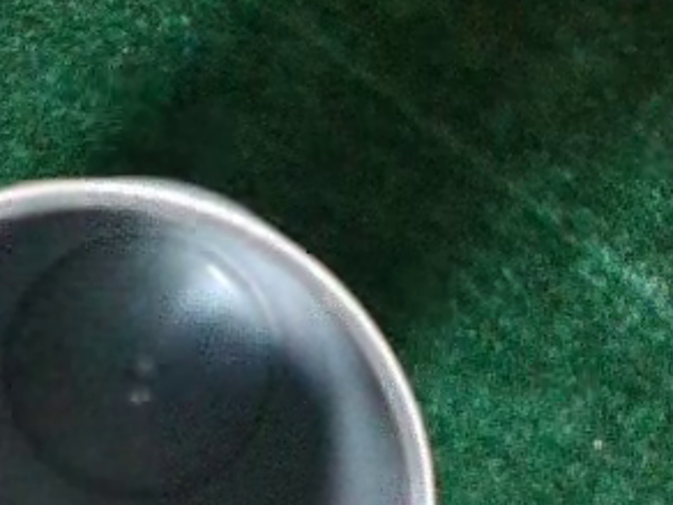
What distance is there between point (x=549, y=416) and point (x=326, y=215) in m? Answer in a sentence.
As the crow flies, point (x=549, y=416) to point (x=326, y=215) is 0.05m.
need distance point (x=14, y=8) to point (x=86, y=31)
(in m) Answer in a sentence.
The estimated distance from point (x=86, y=31) to point (x=14, y=8) is 0.01m.
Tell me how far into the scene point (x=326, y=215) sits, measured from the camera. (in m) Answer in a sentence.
The distance between the lens and point (x=326, y=215) is 0.21m.
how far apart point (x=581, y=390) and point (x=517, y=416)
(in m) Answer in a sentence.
From point (x=581, y=390) to point (x=517, y=416) it is 0.01m.
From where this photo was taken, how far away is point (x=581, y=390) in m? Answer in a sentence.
The photo places point (x=581, y=390) at a depth of 0.21m.
